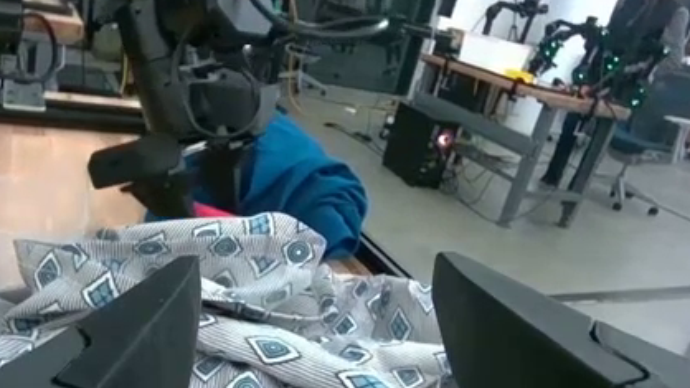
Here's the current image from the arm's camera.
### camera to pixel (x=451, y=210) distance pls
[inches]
125.0 in

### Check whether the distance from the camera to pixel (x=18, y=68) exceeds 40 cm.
yes

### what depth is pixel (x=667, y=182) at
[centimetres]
458.7 cm

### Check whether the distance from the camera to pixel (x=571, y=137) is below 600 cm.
yes

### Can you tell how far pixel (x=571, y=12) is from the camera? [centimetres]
423.3 cm

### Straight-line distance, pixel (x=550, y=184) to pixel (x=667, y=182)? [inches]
66.2 in

